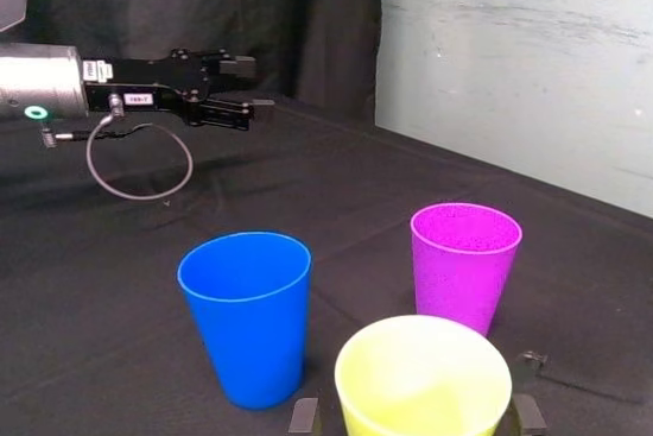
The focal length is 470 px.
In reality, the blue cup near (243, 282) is 5.5 centimeters wide.
